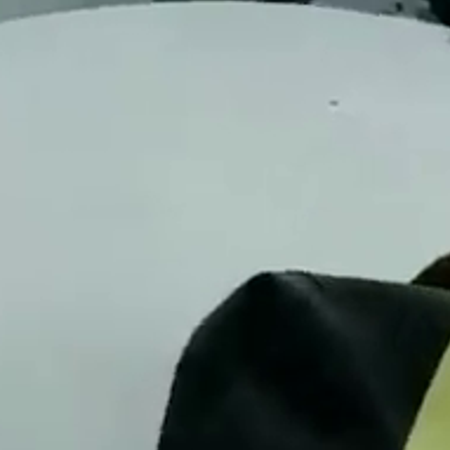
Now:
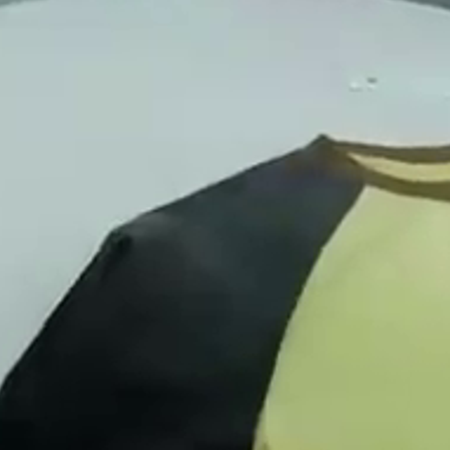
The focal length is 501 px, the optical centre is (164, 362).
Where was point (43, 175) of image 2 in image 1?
[7, 218]
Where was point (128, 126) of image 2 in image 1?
[88, 160]
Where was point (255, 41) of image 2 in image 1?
[205, 61]
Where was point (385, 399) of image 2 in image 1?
hidden
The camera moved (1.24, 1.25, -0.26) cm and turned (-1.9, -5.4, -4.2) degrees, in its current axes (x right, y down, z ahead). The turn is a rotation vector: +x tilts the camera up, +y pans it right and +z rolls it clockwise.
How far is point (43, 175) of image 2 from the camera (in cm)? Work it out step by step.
Same point in image 1: (7, 218)
Lens distortion: too large to triangulate
Depth by eye ~ 25.7 cm
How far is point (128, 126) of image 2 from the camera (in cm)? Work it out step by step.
Same point in image 1: (88, 160)
Lens distortion: too large to triangulate
Depth by eye ~ 29.2 cm
